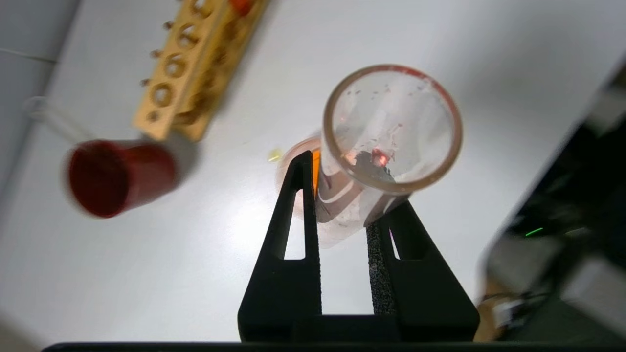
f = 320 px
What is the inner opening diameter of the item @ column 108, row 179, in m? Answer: 0.07 meters
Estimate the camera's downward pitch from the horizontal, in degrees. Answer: 79°
